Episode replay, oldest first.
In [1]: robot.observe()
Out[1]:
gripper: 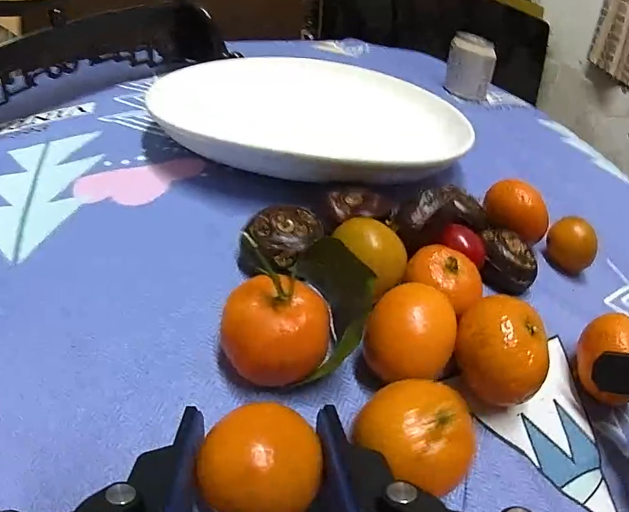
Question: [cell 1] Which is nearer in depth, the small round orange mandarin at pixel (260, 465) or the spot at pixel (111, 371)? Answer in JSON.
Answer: {"value": "small round orange mandarin at pixel (260, 465)"}

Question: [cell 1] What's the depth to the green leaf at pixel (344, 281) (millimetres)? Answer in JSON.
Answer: {"value_mm": 141}

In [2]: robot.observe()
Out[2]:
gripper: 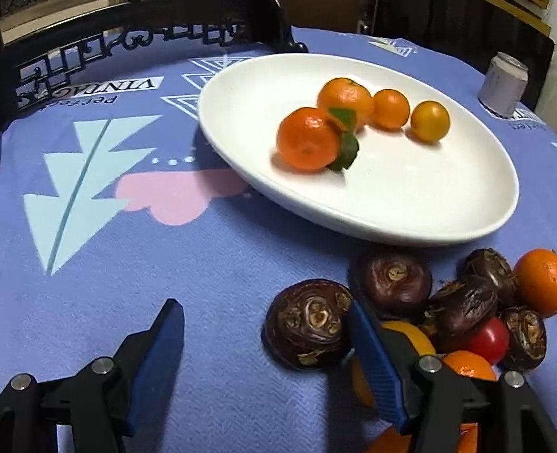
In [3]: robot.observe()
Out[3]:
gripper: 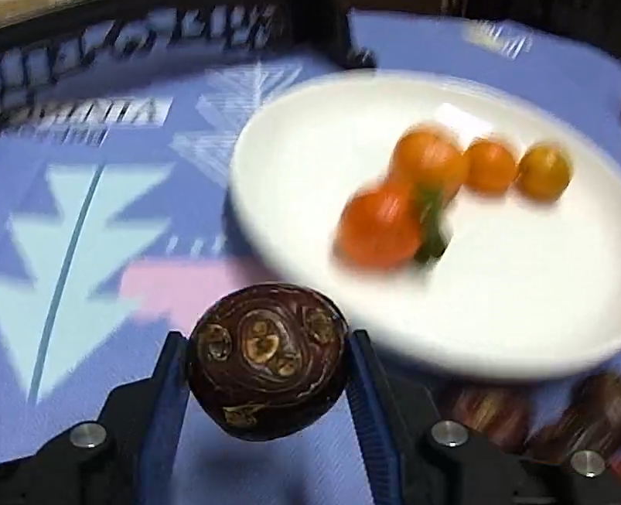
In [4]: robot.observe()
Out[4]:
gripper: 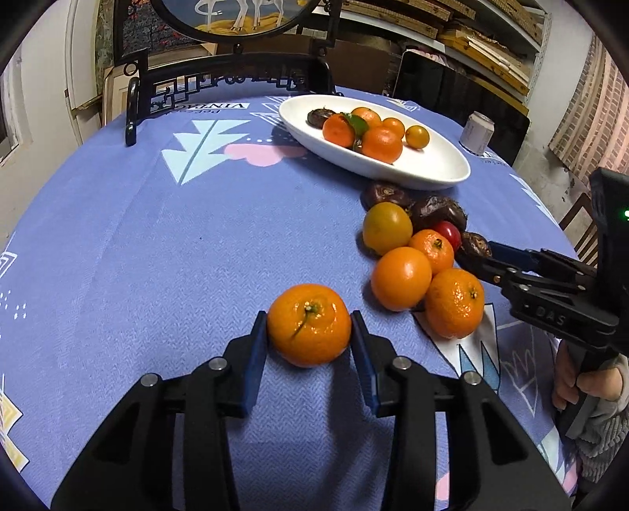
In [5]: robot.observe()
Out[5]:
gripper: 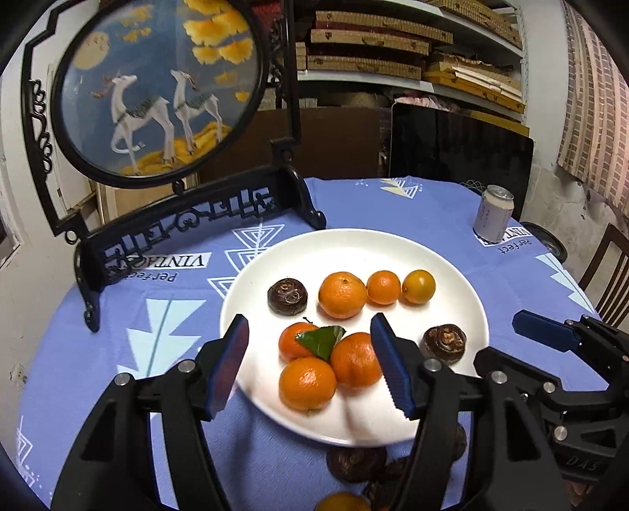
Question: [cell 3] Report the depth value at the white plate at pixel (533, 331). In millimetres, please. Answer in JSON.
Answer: {"value_mm": 213}

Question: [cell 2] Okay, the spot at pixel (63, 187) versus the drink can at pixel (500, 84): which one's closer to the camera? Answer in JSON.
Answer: {"value": "spot at pixel (63, 187)"}

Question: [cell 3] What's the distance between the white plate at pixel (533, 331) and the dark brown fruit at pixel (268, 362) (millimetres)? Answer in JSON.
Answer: {"value_mm": 161}

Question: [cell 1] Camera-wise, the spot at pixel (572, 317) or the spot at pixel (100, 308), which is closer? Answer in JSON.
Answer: {"value": "spot at pixel (100, 308)"}

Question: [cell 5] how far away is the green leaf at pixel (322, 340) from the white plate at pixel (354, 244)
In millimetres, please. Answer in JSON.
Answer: {"value_mm": 163}

